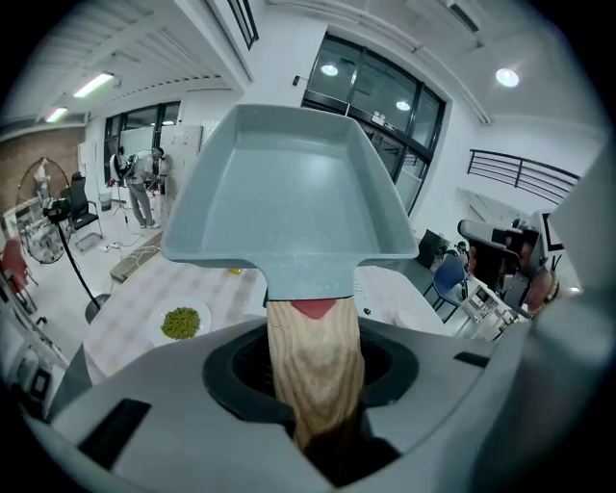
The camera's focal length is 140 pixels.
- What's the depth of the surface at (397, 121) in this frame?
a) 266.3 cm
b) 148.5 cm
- a
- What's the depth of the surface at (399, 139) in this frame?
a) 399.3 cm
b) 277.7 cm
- b
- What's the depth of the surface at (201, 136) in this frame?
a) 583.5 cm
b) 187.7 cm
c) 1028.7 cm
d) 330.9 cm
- b
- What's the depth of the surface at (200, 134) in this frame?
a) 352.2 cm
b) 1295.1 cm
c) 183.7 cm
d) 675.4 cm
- c
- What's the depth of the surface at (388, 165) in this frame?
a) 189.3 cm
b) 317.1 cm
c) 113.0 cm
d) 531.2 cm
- b
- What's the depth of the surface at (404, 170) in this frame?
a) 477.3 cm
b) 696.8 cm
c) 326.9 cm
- c
